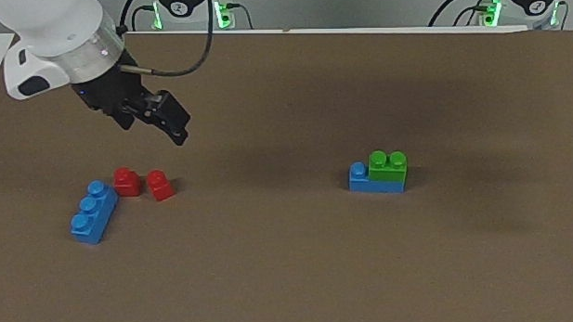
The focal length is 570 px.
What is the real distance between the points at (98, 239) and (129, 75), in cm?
39.9
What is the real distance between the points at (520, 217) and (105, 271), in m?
0.695
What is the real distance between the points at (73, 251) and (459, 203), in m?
0.649
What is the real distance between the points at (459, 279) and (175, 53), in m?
0.740
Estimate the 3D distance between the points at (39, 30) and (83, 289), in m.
0.497
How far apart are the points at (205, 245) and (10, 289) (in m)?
0.303
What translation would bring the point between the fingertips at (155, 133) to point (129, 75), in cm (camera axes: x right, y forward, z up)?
1.5, -12.4, 6.6
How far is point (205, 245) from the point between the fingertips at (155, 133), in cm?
24.1
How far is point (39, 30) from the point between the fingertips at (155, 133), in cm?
25.5
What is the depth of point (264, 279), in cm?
91.4
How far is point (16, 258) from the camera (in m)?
0.925
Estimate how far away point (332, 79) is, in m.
1.164
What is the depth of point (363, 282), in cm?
91.2
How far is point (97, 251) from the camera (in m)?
0.933
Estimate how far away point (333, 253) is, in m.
0.941
